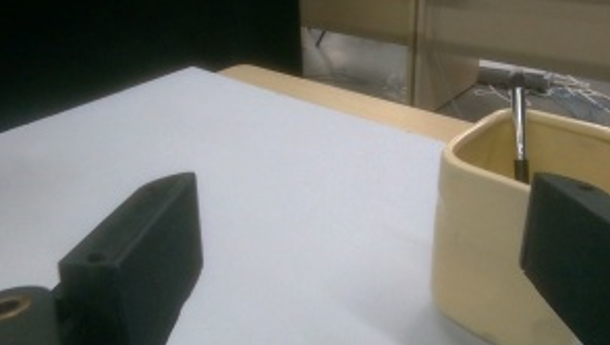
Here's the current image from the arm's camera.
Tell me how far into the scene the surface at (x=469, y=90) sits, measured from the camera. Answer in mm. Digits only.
2055
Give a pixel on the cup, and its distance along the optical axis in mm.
(x=482, y=248), 221 mm
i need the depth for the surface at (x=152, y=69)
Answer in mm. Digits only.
1179
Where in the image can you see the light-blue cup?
not in frame
